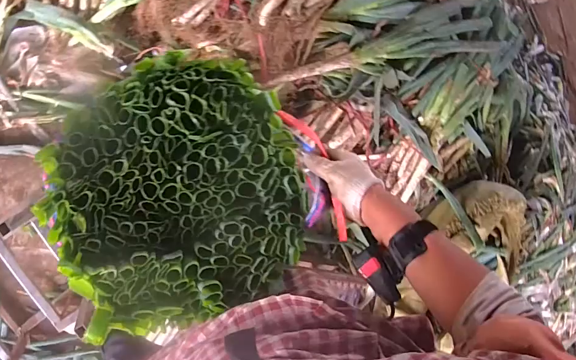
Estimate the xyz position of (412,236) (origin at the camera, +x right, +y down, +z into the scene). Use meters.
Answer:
(0.135, 0.054, 0.387)

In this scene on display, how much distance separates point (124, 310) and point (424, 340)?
1.248ft

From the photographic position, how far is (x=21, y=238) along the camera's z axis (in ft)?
2.751

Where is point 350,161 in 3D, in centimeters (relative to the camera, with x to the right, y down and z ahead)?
(7.4, -2.3, 44.4)

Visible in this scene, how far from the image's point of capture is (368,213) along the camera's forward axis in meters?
0.432

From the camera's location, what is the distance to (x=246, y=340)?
1.040 ft

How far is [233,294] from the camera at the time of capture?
48.3cm

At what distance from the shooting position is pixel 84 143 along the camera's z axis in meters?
0.408

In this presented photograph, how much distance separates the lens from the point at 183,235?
1.530 feet

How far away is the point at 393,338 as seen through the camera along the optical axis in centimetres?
39.0

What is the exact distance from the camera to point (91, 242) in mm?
417

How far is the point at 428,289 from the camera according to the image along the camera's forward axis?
0.364 metres

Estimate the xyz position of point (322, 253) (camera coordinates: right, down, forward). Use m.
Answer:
(0.110, 0.225, 1.171)

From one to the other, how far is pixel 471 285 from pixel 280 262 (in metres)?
0.256
